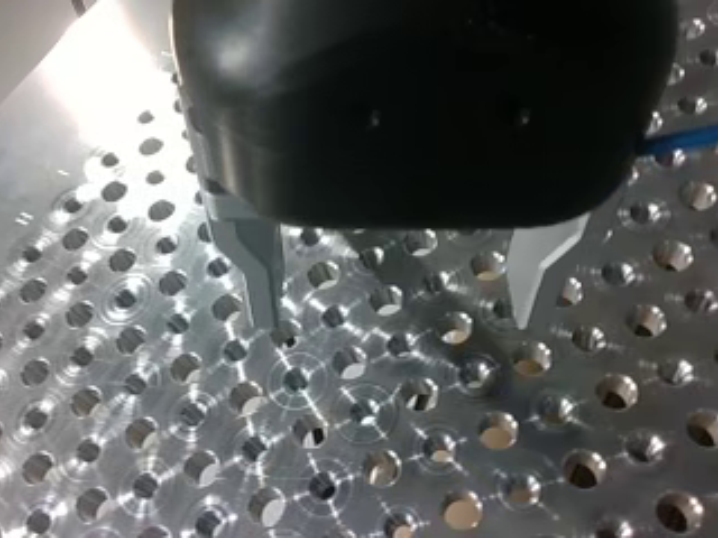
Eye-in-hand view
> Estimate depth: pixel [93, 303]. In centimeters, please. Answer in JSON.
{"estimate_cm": 19.9}
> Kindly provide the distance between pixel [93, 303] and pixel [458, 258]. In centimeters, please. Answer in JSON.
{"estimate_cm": 10.7}
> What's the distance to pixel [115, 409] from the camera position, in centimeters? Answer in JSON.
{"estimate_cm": 18.0}
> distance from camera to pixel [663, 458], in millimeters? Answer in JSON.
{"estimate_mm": 149}
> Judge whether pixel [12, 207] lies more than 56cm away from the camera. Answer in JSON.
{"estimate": false}
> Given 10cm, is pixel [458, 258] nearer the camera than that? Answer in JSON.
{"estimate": false}
